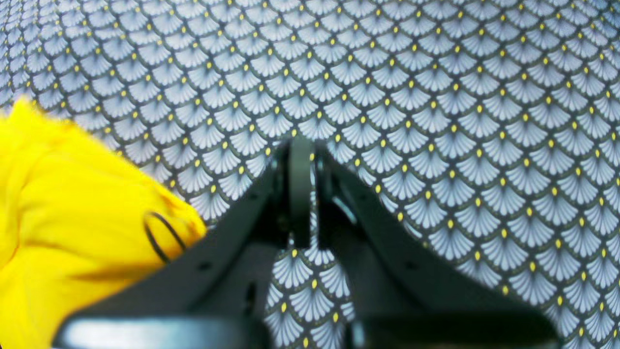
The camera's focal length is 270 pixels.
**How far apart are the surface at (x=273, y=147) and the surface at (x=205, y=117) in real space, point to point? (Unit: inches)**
~2.8 inches

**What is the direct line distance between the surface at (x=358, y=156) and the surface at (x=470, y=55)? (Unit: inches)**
~5.6 inches

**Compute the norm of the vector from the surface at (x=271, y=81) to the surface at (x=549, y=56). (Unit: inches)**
~10.0 inches

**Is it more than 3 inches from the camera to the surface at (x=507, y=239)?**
yes

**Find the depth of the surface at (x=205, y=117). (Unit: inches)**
~9.5 inches

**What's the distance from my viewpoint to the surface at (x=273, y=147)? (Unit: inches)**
~9.0 inches

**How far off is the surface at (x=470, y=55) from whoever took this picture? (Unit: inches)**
~9.5 inches

